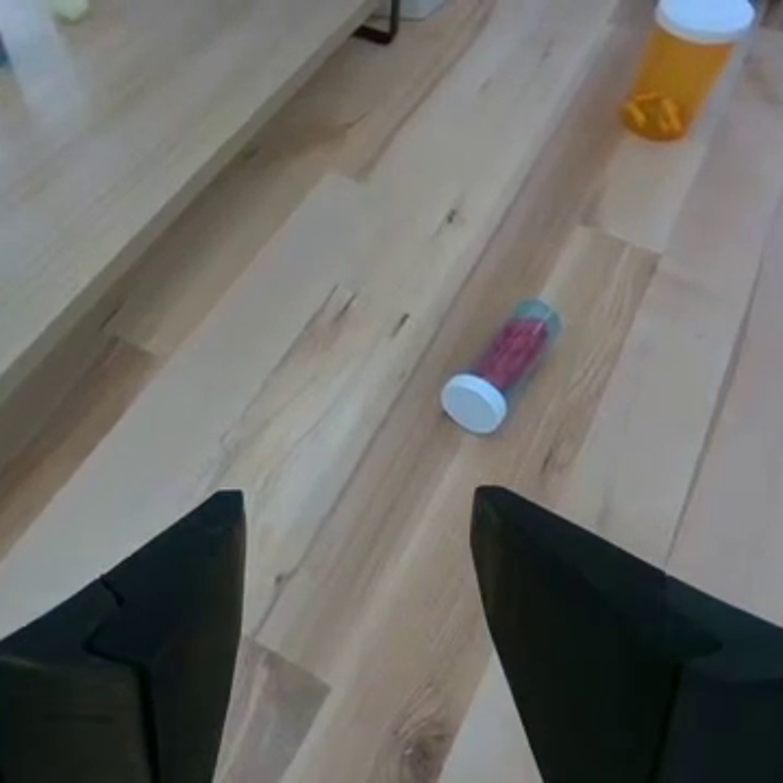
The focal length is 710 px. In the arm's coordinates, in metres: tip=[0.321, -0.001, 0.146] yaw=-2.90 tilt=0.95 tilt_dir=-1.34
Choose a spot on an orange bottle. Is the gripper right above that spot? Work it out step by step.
Orange bottle: pixel (670, 88)
Where the gripper would land: (315, 716)
Error right in the picture ≈ 0.196 m
Error up in the picture ≈ 0.307 m
Picture right, in the arm's axes = (cos(yaw), sin(yaw)) = (cos(-2.90), sin(-2.90)) = (-0.971, -0.239)
Picture up, in the arm's axes = (-sin(yaw), cos(yaw)) = (0.239, -0.971)
Move = error right × picture right + error up × picture up = 0.196 × (-0.971, -0.239) + 0.307 × (0.239, -0.971) = (-0.117, -0.345) m
Goal = tip + move = (0.321, -0.001) + (-0.117, -0.345) = (0.204, -0.346) m
Length of the move = √((-0.117)² + (-0.345)²) = 0.364 m
Lined up (within 0.02 m)? 0.364 ≥ 0.02, so no
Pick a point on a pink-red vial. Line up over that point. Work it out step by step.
Pink-red vial: pixel (473, 392)
Where the gripper would land: (315, 716)
Error right in the picture ≈ 0.063 m
Error up in the picture ≈ 0.115 m
Picture right, in the arm's axes = (cos(yaw), sin(yaw)) = (cos(-2.90), sin(-2.90)) = (-0.971, -0.239)
Picture up, in the arm's axes = (-sin(yaw), cos(yaw)) = (0.239, -0.971)
Move = error right × picture right + error up × picture up = 0.063 × (-0.971, -0.239) + 0.115 × (0.239, -0.971) = (-0.034, -0.127) m
Goal = tip + move = (0.321, -0.001) + (-0.034, -0.127) = (0.287, -0.128) m
Length of the move = √((-0.034)² + (-0.127)²) = 0.131 m
Lined up before the move (within 0.02 m)? 0.131 ≥ 0.02, so no
